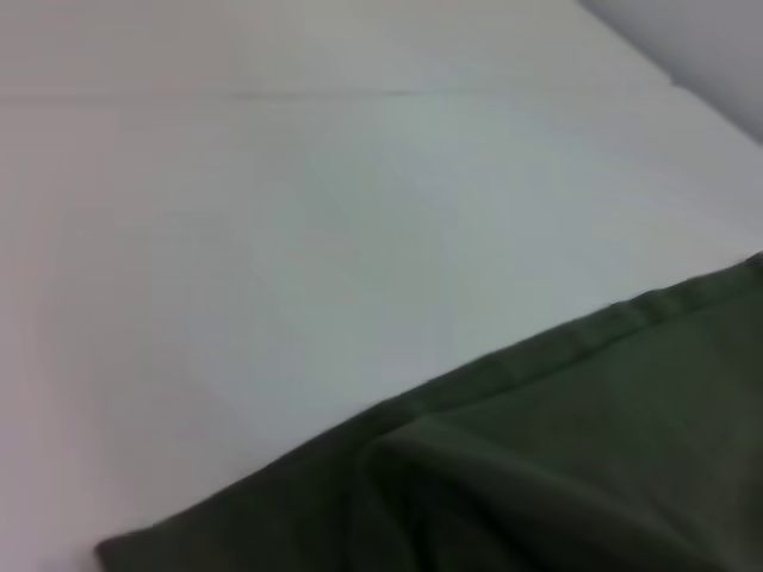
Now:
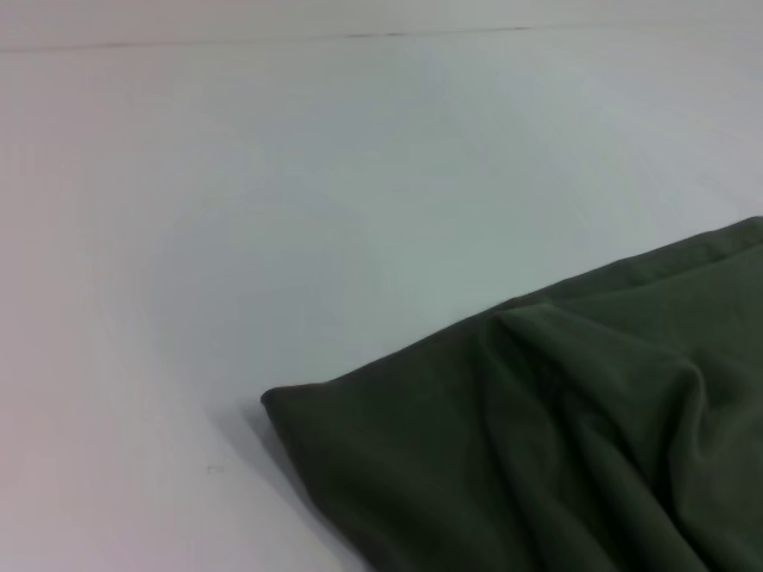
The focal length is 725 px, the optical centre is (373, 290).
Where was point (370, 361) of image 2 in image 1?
[221, 487]
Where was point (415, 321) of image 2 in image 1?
[275, 434]
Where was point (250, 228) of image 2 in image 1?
[99, 328]
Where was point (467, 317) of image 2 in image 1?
[332, 427]
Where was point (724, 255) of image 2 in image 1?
[588, 347]
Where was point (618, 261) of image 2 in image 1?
[487, 356]
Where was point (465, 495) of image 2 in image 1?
out of view
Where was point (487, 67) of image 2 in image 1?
[371, 138]
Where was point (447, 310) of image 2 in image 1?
[311, 420]
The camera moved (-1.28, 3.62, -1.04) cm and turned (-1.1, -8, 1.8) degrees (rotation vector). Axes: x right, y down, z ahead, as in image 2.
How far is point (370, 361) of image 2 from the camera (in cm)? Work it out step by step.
Same point in image 1: (221, 487)
Lens distortion: small
Corrected for the turn = (221, 487) rotated by (1.1, 8, -1.8) degrees = (331, 472)
Shift in y = 472 - 361 = 111 px
Pixels from centre = 472 - 290 = 182 px
Depth = (focal length * move down - pixels from centre * move ahead) / shift = (725 * 3.62 - 182 * (-1.04)) / 111 = (2624.5 - (-189.28)) / 111 = 2813.78 / 111 = 25.3 cm
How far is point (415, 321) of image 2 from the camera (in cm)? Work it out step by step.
Same point in image 1: (275, 434)
Lens distortion: small
Corrected for the turn = (275, 434) rotated by (1.1, 8, -1.8) degrees = (381, 420)
Shift in y = 420 - 321 = 99 px
Pixels from centre = 420 - 290 = 130 px
Depth = (focal length * move down - pixels from centre * move ahead) / shift = (725 * 3.62 - 130 * (-1.04)) / 99 = (2624.5 - (-135.2)) / 99 = 2759.7 / 99 = 27.9 cm
